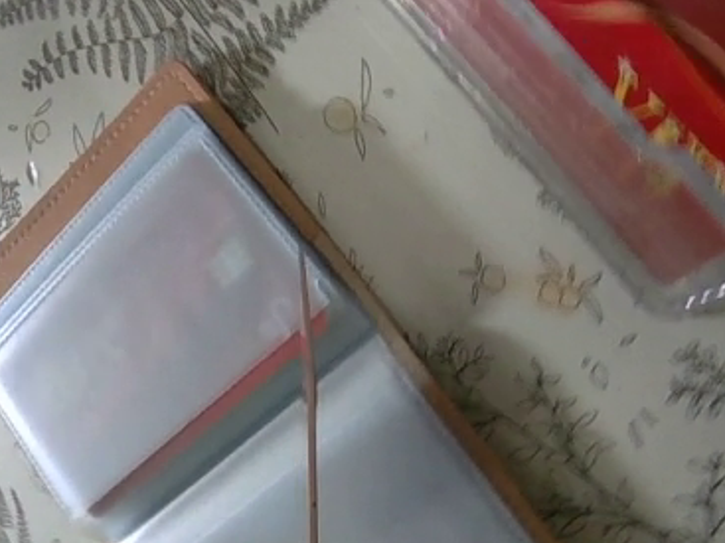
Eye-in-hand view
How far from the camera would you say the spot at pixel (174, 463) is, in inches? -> Roughly 7.4 in.
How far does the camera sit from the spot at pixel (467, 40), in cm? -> Roughly 17.5 cm.
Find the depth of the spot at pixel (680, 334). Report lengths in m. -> Roughly 0.164 m.
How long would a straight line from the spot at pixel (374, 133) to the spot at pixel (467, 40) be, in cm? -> Roughly 2.9 cm.
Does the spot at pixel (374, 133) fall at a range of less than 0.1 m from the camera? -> No.
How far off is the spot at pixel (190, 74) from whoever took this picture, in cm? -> Roughly 18.8 cm.
